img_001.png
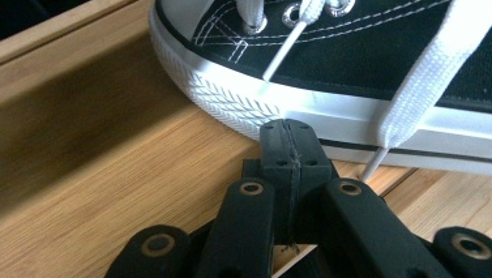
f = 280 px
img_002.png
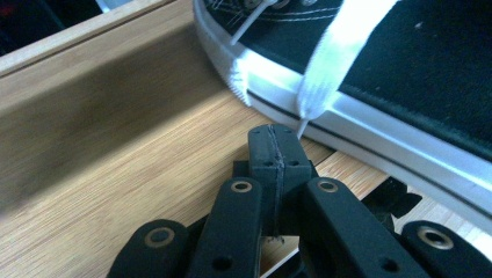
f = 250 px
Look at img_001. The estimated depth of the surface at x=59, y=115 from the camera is 15.6cm.
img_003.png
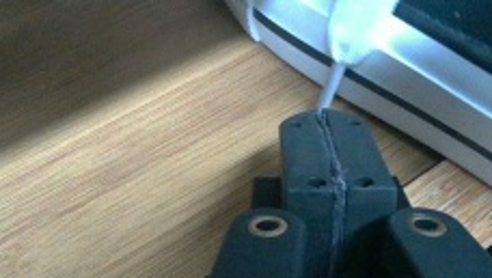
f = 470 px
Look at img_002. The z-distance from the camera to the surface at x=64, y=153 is 13.1cm.
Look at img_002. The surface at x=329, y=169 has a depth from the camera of 10.2cm.
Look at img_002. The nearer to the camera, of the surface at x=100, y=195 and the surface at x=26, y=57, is the surface at x=100, y=195.
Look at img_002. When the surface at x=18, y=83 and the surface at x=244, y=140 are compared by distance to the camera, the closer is the surface at x=244, y=140.
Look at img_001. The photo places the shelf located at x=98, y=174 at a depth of 13.1cm.
